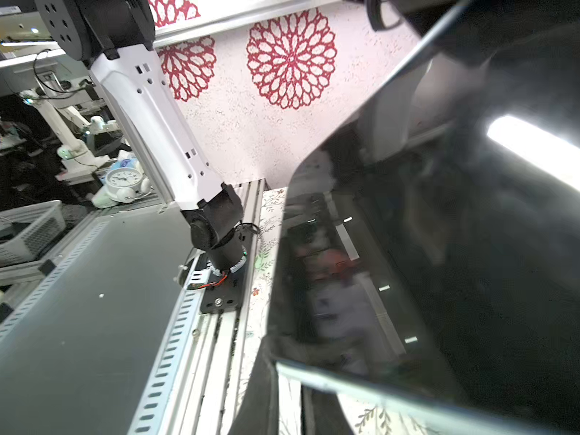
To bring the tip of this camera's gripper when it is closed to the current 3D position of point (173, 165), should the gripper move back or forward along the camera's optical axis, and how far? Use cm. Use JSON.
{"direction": "forward", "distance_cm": 22.9}

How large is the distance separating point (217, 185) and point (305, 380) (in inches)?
12.83

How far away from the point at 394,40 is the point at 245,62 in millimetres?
341

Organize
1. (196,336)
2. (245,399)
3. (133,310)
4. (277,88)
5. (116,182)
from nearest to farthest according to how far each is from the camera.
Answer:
(245,399) → (196,336) → (133,310) → (277,88) → (116,182)

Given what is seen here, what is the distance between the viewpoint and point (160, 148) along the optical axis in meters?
0.315

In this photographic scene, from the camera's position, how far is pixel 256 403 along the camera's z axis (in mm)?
65

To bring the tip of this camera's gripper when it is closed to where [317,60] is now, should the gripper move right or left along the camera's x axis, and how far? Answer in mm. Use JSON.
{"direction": "right", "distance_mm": 63}

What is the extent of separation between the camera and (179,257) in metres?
0.525

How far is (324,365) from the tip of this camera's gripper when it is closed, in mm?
40

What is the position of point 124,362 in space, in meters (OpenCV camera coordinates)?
(-0.246, 0.200, 0.365)

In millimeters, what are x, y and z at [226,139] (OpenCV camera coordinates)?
(-174, -200, 663)

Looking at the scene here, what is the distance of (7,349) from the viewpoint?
42.8cm

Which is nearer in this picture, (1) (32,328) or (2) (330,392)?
(2) (330,392)

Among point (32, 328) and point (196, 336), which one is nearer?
point (196, 336)

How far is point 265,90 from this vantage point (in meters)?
0.596

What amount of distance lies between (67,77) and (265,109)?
0.569 meters

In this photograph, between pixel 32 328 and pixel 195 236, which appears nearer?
pixel 195 236

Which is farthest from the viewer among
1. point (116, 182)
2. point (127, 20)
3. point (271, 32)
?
point (116, 182)

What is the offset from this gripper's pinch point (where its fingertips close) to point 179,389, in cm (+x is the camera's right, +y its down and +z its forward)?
(-14.4, 15.9, 22.3)

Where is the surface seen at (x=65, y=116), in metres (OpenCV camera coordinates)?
(-0.902, -0.380, 0.971)

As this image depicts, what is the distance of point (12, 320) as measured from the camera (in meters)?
0.480

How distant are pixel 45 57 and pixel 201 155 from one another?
0.634m

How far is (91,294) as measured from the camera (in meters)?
0.494

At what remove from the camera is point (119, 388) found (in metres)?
0.337

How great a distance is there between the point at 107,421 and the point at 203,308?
0.526 feet

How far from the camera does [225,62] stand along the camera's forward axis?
560 mm

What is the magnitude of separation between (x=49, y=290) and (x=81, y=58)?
1.658 feet
